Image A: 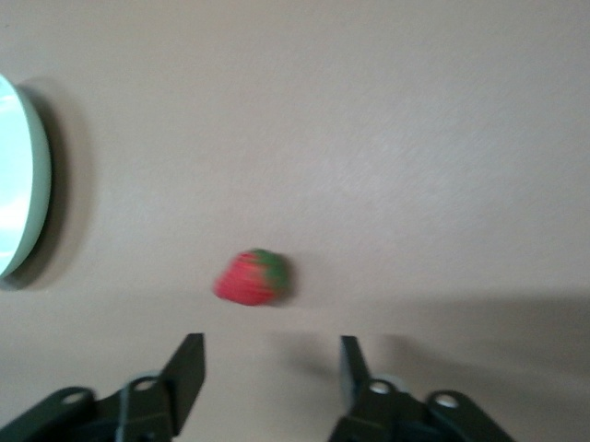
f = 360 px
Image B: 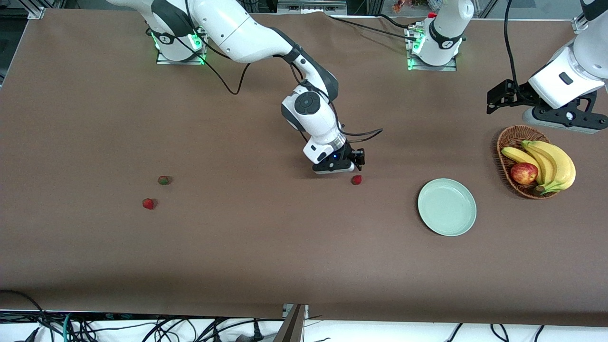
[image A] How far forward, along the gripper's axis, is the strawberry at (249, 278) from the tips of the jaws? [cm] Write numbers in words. Three centimetres
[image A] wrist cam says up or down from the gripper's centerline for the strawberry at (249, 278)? Up
